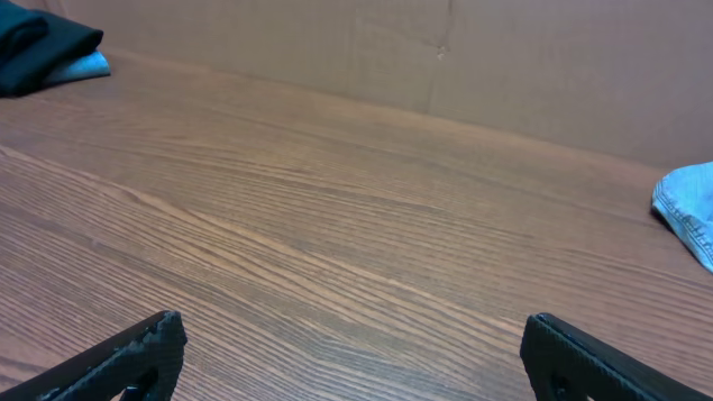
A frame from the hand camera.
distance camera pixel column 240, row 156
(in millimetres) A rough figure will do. Around 463 millimeters.
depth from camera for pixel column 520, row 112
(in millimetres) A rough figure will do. It's 565 millimeters away.
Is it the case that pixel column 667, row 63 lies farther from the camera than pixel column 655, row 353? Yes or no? Yes.
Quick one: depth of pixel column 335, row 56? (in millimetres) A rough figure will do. Somewhere near 624 millimeters.
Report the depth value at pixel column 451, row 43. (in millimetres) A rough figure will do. About 549 millimeters.
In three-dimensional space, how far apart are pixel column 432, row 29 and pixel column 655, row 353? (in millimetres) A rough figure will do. Roughly 476 millimeters in a straight line.
